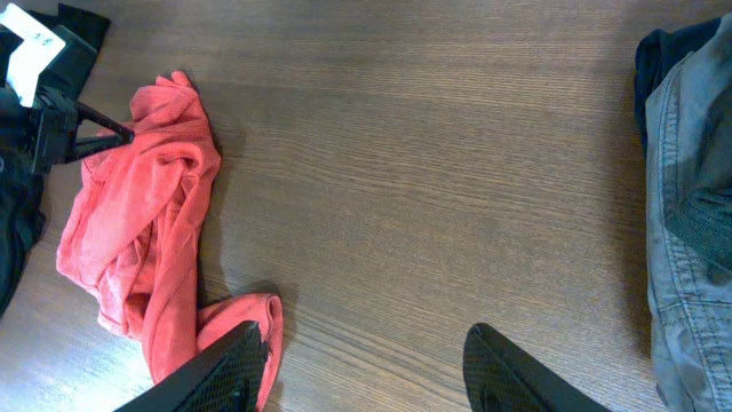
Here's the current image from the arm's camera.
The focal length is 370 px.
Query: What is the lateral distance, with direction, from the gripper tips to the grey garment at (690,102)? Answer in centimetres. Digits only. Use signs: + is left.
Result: -21.0
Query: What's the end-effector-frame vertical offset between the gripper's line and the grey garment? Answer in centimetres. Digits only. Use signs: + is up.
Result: 3.3
